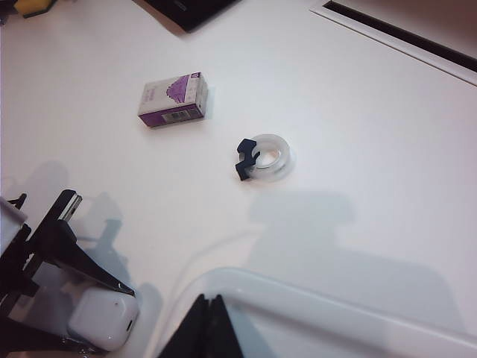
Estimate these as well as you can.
**Question:** Give the true size of the purple-and-white box at (174, 100) along its longest axis. No need to be exact.
**Answer:** 8 cm.

**Question:** Estimate how far from the lens the purple-and-white box at (174, 100) is. No need to be exact.
**Answer:** 39 cm.

